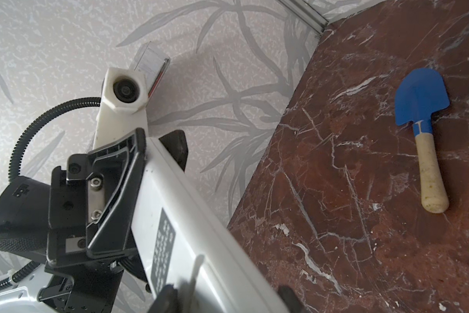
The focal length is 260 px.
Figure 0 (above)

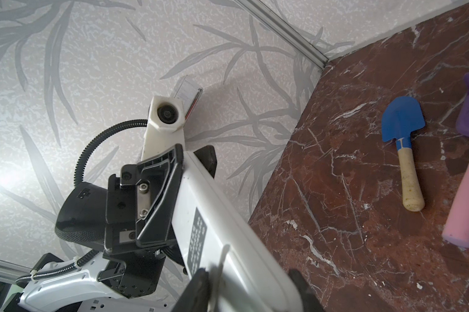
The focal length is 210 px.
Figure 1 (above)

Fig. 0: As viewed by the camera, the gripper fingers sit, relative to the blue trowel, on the left.
